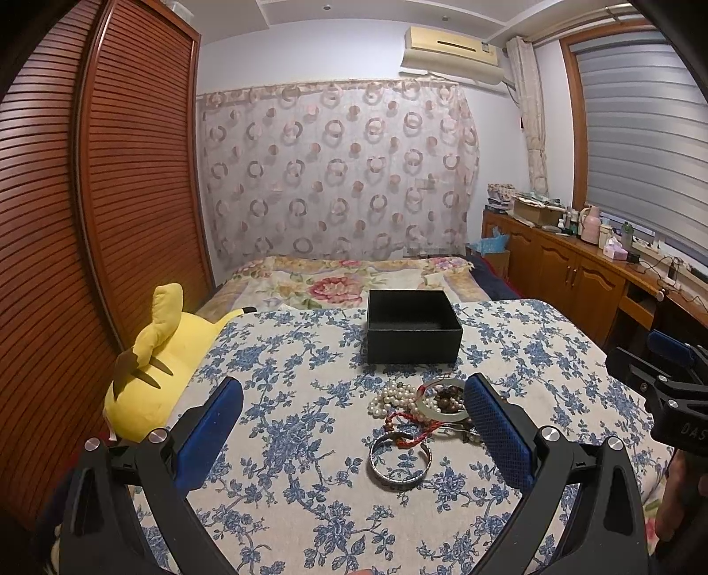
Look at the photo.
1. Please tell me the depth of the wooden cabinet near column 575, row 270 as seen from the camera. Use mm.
1186 millimetres.
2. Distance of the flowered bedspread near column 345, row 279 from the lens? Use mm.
1388 millimetres.
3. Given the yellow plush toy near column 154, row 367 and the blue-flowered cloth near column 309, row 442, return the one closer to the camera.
The blue-flowered cloth.
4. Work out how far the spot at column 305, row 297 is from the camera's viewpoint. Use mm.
1197 millimetres.
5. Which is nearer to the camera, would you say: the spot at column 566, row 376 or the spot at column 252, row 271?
The spot at column 566, row 376.
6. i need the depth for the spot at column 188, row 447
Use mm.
62 millimetres.
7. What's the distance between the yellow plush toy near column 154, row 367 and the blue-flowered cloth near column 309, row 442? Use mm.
451 millimetres.
